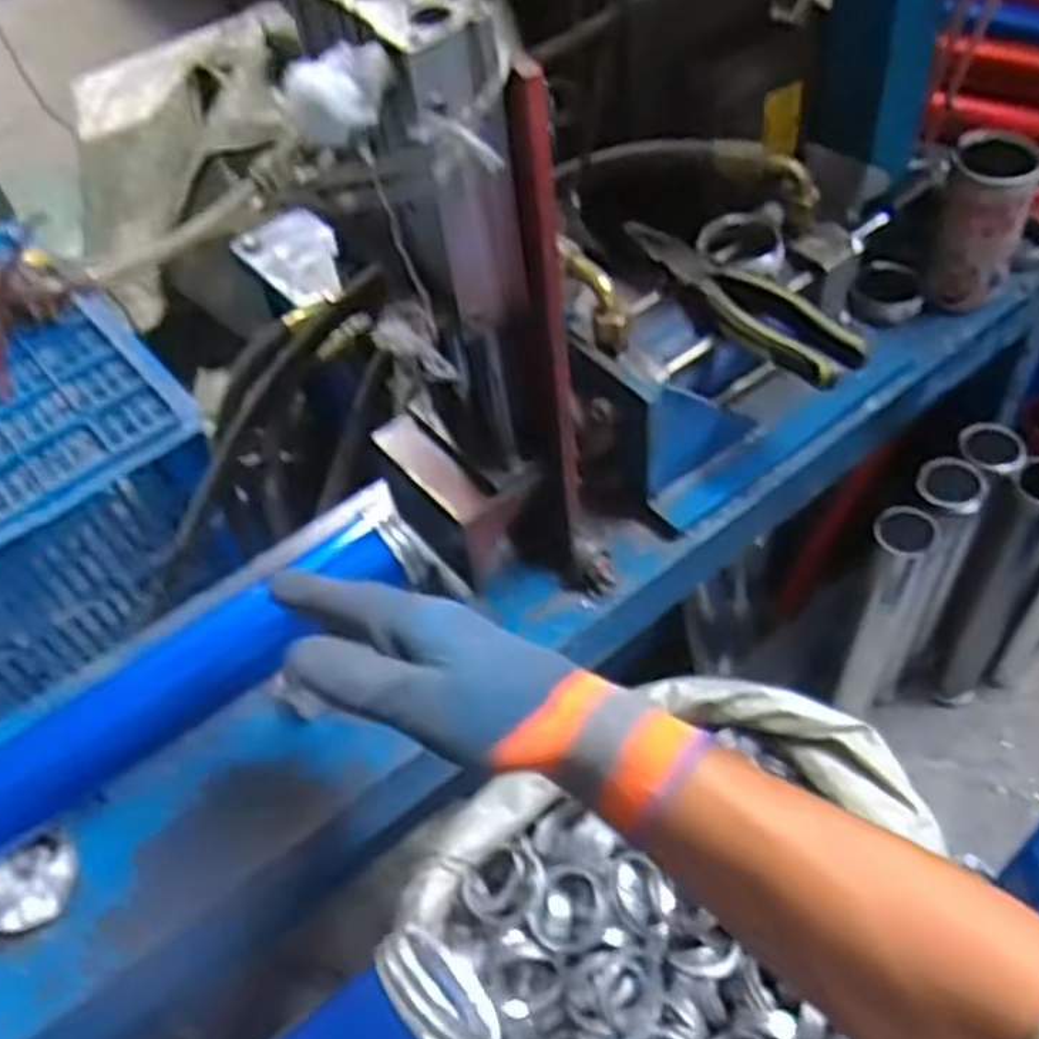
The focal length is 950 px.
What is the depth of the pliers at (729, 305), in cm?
63.3
